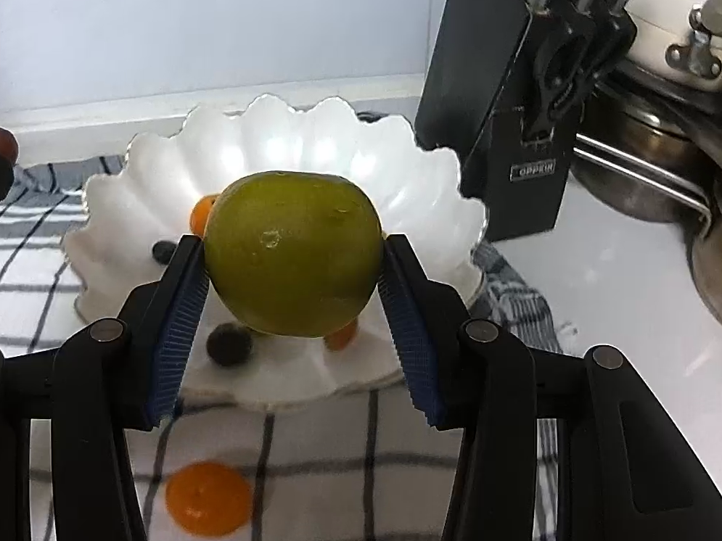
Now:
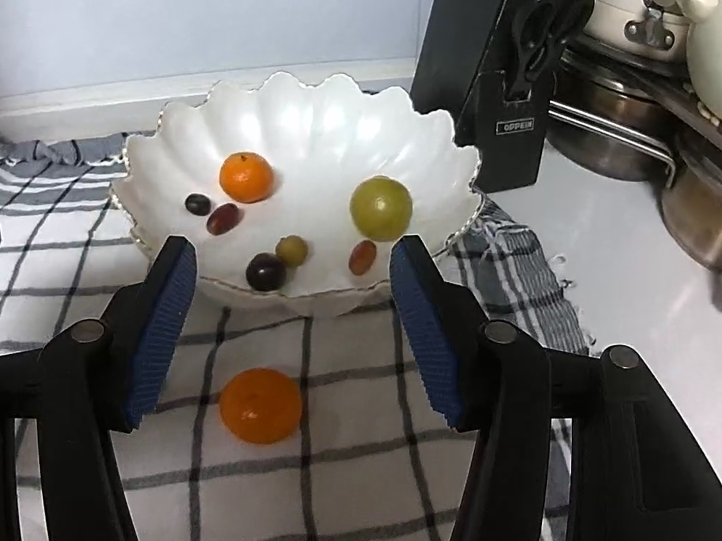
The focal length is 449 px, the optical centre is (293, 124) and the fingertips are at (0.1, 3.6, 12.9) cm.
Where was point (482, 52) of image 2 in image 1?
[497, 87]
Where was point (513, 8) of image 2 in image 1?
[537, 39]
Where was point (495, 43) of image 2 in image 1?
[513, 78]
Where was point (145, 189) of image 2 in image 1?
[107, 235]
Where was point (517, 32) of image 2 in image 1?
[541, 68]
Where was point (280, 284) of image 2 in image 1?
[245, 359]
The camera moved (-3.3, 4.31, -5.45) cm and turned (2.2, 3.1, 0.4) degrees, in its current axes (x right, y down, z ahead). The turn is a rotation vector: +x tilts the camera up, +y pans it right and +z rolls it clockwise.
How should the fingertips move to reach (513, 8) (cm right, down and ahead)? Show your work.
Match in image 1: (537, 39)
Lens distortion: too large to triangulate
Depth by eye ≈ 29.3 cm
Right of the camera ≈ 16.2 cm
Down from the camera ≈ -8.5 cm
Offset = (right, down, depth) − fingertips = (16.2, -8.5, 29.3) − (0.1, 3.6, 12.9) = (16.1, -12.1, 16.4) cm
Would closing now pinch that exact spot? no
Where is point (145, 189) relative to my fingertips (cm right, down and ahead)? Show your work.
Match in image 1: (107, 235)
Lens distortion: too large to triangulate
Depth by eye ≈ 34.2 cm
Right of the camera ≈ -11.8 cm
Down from the camera ≈ 5.2 cm
Offset = (right, down, depth) − fingertips = (-11.8, 5.2, 34.2) − (0.1, 3.6, 12.9) = (-11.9, 1.6, 21.3) cm
Would closing now pinch that exact spot? no
